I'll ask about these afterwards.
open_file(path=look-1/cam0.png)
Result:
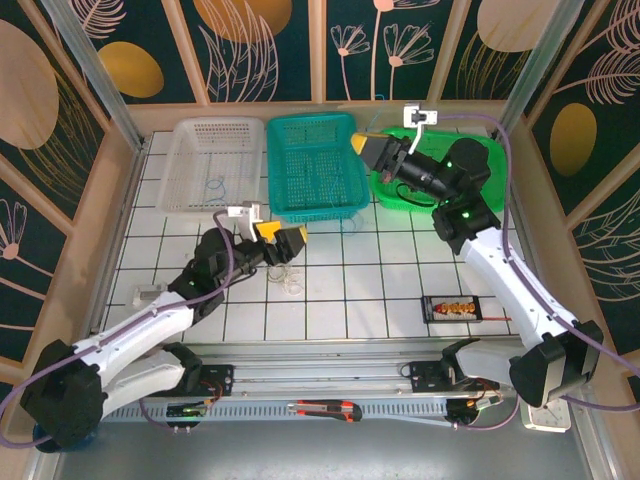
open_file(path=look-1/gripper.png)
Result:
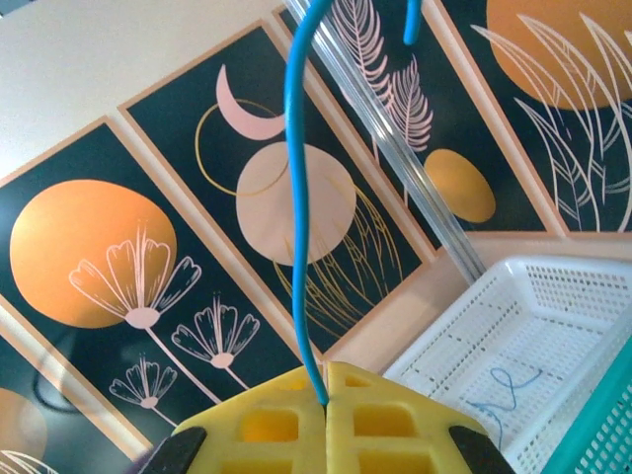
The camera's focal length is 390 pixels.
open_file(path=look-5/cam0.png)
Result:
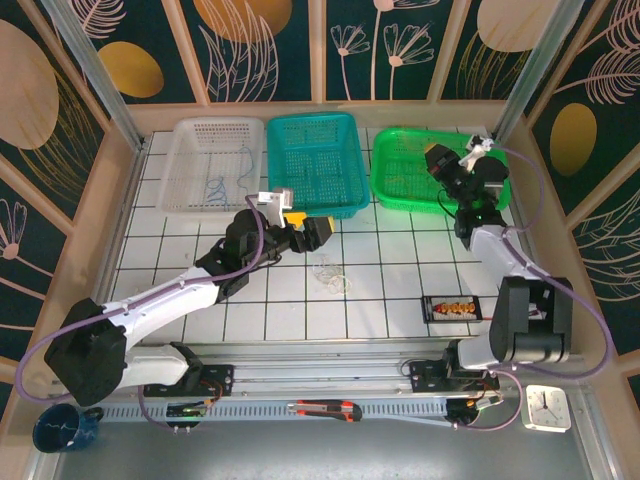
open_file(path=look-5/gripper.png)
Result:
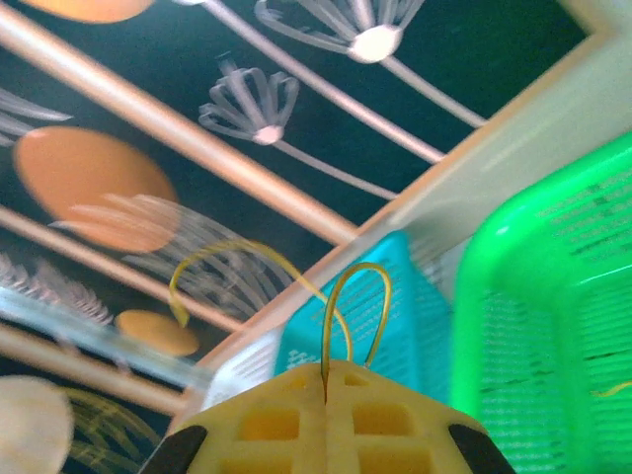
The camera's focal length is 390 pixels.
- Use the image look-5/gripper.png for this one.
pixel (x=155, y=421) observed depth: 85 cm.
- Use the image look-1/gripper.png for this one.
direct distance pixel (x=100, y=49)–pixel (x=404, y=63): 53 cm.
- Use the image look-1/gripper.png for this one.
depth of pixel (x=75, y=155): 66 cm.
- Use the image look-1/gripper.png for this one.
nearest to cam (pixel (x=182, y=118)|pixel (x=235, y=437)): Pixel (x=235, y=437).
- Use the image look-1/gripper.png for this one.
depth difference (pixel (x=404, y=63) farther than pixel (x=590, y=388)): 26 cm.
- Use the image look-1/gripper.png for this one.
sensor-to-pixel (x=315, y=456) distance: 6 cm.
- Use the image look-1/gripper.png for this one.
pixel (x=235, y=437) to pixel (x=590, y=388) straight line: 50 cm.
